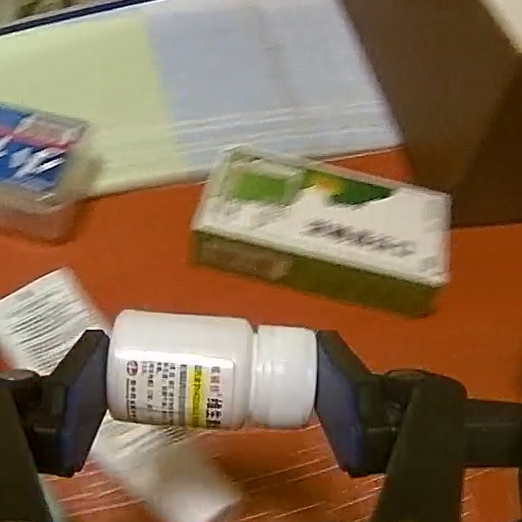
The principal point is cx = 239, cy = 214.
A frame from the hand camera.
**Question:** where is the white pill bottle relative to the camera? answer as x, y, z in m, using x right, y down, z forward.
**Answer:** (-0.001, 0.039, 0.136)

